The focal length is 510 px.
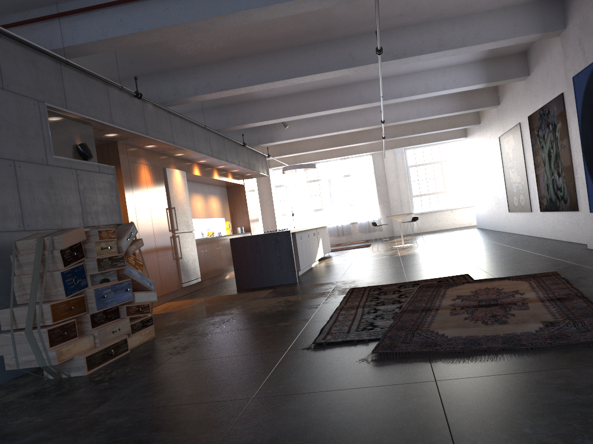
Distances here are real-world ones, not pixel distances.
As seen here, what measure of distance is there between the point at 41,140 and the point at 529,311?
5.11 m

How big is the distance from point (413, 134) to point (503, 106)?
12.8 feet

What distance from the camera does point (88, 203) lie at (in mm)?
6139

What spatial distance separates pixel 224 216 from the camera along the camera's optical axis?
14.5 meters

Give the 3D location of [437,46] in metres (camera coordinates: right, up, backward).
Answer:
(1.91, 3.00, -8.23)

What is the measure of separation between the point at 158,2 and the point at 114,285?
324 centimetres

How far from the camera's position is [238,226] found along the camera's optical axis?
1503 centimetres

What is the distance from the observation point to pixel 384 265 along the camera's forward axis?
399 inches

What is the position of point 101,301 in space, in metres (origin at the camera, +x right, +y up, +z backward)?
(-2.04, -0.65, -4.84)

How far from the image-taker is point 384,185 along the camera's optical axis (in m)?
22.6

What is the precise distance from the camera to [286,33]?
7.86 metres

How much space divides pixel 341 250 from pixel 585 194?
10.1 m

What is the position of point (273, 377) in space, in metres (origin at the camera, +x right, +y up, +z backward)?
(-0.31, -0.99, -3.51)

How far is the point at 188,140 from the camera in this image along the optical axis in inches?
381

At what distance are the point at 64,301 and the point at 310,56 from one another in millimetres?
5779

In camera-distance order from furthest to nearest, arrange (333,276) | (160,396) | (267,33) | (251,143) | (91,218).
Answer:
(251,143) > (333,276) > (267,33) > (91,218) > (160,396)

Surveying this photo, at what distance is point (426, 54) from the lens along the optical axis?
8.28 m

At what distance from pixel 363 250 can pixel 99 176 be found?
411 inches

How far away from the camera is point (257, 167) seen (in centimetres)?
1477

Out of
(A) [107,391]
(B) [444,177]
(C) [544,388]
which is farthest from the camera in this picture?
(B) [444,177]

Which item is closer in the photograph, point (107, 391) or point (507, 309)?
point (107, 391)

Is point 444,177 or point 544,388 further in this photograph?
point 444,177

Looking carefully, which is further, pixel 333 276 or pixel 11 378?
pixel 333 276
